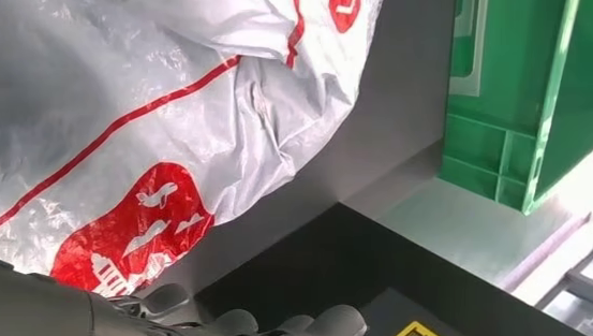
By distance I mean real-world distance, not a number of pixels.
Euclidean distance point (198, 285) to point (217, 245): 0.031 m
camera-to-point (327, 269) distance: 0.328 m
point (198, 285) depth from viewpoint: 0.312 m
lens-to-point (217, 245) distance: 0.311 m
depth at point (326, 266): 0.330 m
distance between point (282, 199) and point (326, 266): 0.058 m
point (282, 199) distance to camera: 0.341 m
